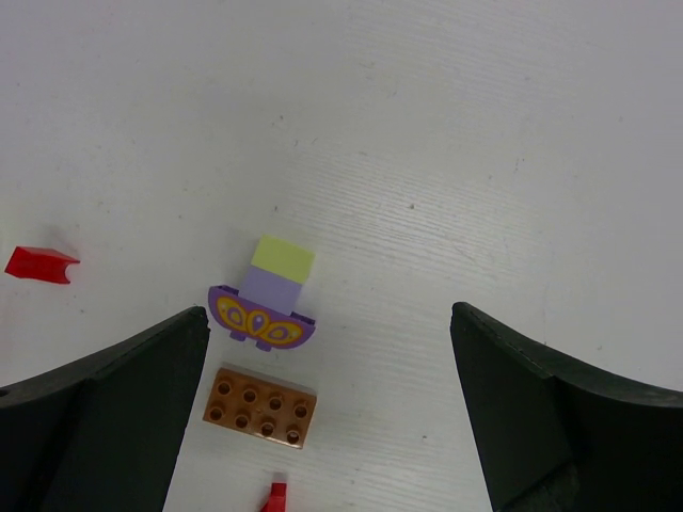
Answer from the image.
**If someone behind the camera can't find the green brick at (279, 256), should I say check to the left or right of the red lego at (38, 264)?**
Right

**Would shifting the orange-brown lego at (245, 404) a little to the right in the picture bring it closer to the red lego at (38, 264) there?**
No

